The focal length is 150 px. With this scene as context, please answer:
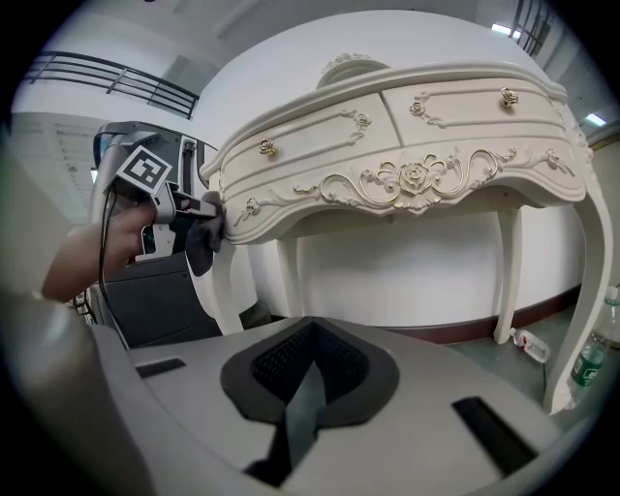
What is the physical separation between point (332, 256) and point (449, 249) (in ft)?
1.553

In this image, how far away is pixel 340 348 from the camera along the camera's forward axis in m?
0.075

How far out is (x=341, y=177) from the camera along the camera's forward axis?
18.9 cm

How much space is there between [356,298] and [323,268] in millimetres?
198

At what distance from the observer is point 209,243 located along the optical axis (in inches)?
9.64

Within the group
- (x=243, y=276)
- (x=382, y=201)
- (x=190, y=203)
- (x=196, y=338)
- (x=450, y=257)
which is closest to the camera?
(x=382, y=201)

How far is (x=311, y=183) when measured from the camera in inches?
8.08

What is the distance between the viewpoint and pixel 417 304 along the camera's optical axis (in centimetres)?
49.9

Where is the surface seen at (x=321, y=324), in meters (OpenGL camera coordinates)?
(0.005, -0.055, -0.096)

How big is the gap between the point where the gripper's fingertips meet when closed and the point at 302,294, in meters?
0.643

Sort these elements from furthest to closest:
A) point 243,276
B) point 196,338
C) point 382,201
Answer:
point 243,276, point 196,338, point 382,201

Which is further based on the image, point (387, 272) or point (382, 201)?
point (387, 272)

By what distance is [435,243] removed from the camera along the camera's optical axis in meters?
0.461

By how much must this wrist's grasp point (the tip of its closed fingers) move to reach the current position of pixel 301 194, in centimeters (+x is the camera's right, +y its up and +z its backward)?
(-1.2, 13.1, -10.5)

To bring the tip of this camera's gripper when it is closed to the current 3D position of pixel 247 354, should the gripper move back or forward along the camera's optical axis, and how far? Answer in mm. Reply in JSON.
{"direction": "back", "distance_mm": 49}

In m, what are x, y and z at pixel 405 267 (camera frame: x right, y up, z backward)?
(0.355, -0.085, -0.515)

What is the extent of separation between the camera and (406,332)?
51.4 cm

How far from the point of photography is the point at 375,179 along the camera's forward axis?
17.0 cm

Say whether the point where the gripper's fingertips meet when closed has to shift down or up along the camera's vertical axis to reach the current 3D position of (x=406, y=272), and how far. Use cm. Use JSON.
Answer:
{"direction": "down", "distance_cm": 5.2}

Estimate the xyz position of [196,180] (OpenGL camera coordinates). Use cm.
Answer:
(-45.4, 25.1, -44.5)

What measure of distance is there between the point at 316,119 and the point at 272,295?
0.765 meters

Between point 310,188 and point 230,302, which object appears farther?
point 230,302

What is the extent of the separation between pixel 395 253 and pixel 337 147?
0.472 metres

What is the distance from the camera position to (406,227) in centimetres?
50.5

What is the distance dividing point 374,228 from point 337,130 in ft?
1.412

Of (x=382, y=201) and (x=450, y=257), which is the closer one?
(x=382, y=201)

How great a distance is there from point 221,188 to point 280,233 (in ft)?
0.606
